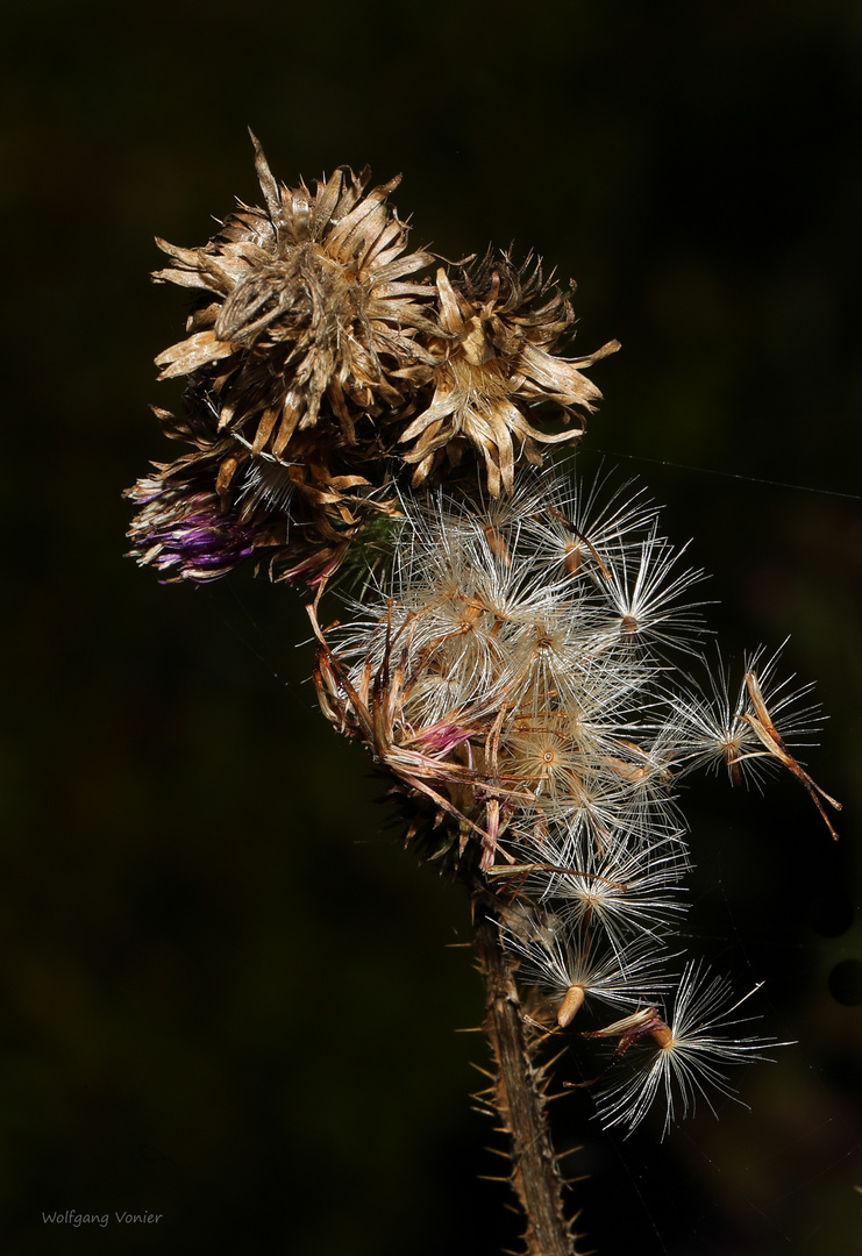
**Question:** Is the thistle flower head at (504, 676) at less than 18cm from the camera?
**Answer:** yes

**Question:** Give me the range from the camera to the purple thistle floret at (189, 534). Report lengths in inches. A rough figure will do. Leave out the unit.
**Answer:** 4

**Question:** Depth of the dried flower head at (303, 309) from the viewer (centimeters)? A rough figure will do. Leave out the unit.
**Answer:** 8

